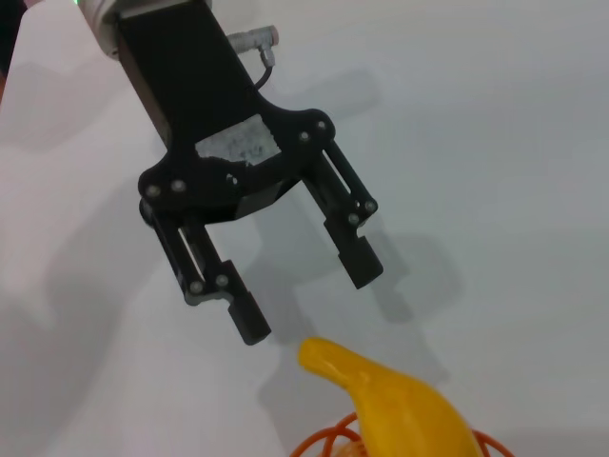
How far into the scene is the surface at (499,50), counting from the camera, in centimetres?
Depth: 46.0 cm.
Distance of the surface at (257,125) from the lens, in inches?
It's 8.8 in away.
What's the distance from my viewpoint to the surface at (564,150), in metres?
About 0.387 m from the camera.
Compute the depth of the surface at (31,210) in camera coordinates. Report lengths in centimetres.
Roughly 39.8 cm.
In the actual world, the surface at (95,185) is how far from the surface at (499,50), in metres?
Around 0.324 m, point to point.
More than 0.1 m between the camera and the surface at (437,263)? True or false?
true
